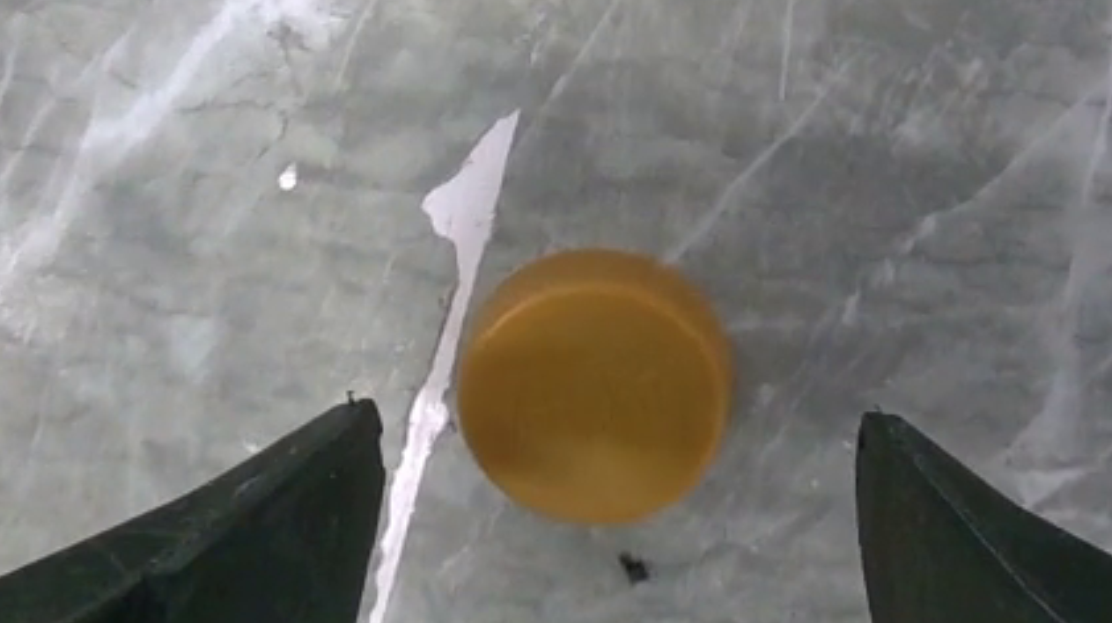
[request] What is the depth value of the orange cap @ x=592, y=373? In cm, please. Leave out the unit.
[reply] 16.1
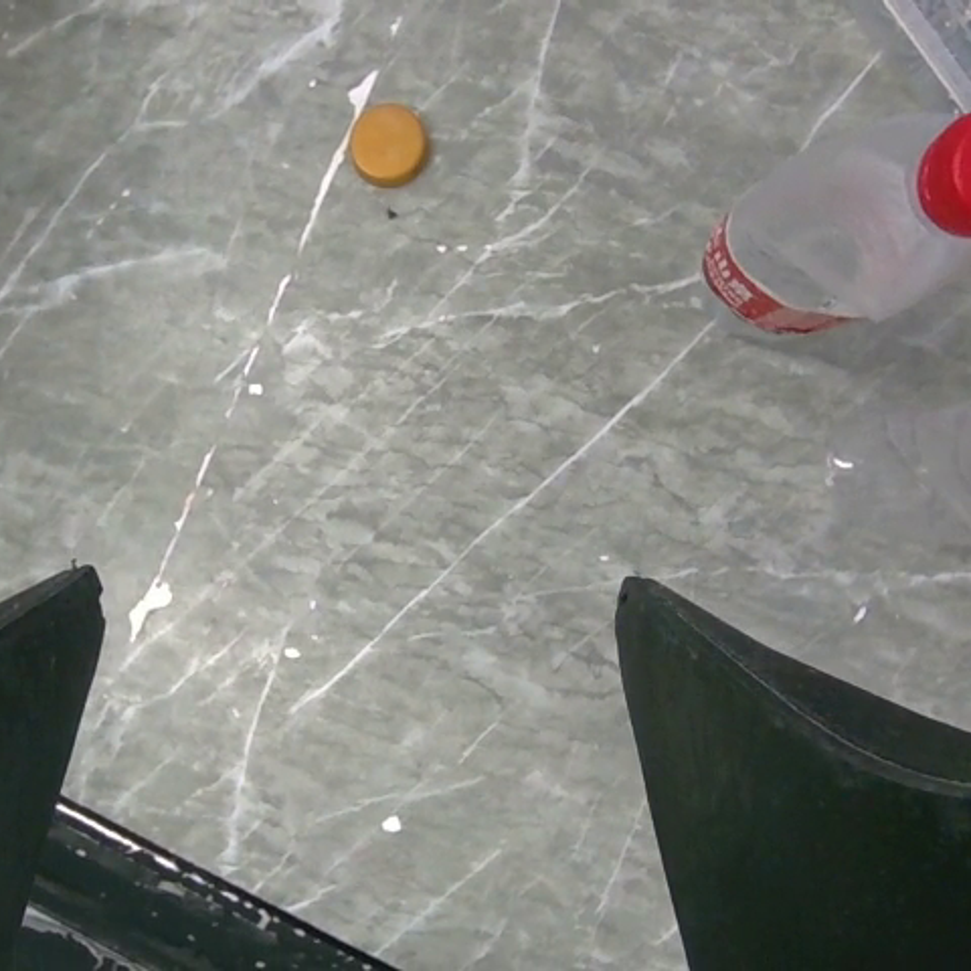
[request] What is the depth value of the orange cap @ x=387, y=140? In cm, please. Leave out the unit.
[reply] 44.4
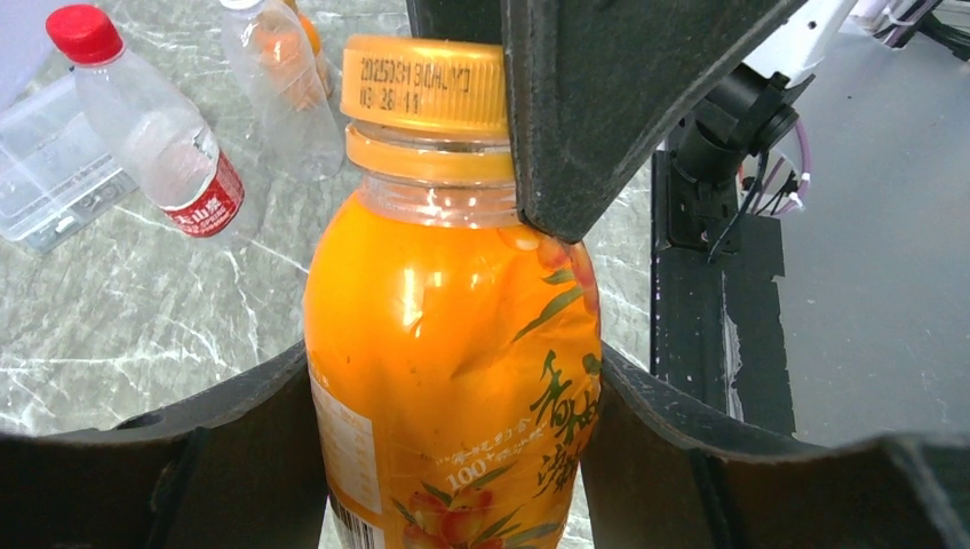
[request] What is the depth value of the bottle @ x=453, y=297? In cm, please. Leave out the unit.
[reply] 8.1
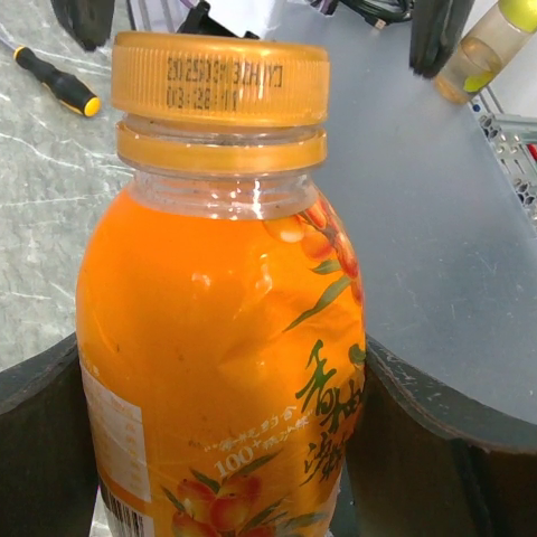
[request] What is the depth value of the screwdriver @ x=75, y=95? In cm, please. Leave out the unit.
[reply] 47.6
